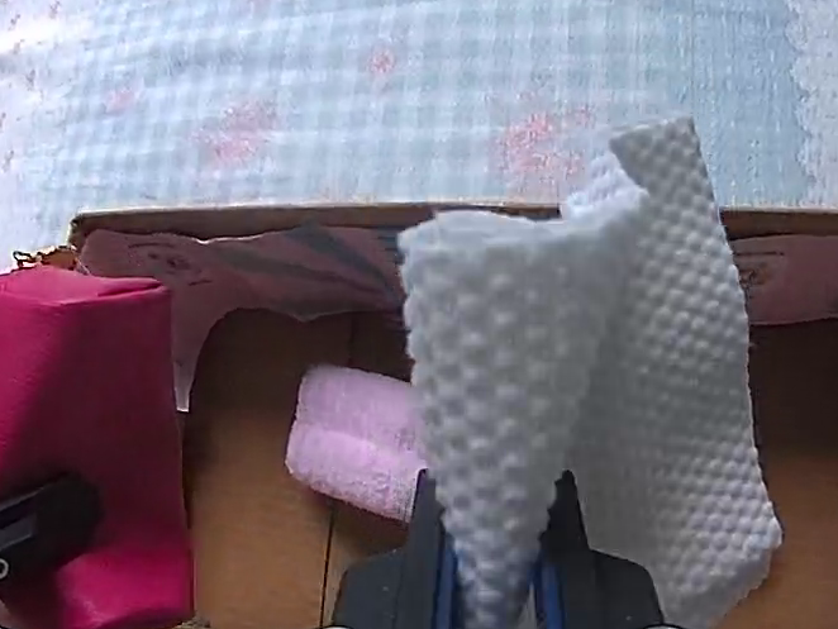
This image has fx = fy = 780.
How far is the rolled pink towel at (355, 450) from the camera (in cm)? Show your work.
Physical span ≈ 5.1 cm
Endpoints: (340, 502), (378, 373)
Apparent span = √((378 - 340)² + (502 - 373)²) = 134 px
Depth = focal length × physical span / apparent span = 780 × 5.1 / 134 = 29.7 cm
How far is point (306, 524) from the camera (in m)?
0.325
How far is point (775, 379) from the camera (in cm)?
28.9
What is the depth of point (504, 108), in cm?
35.6
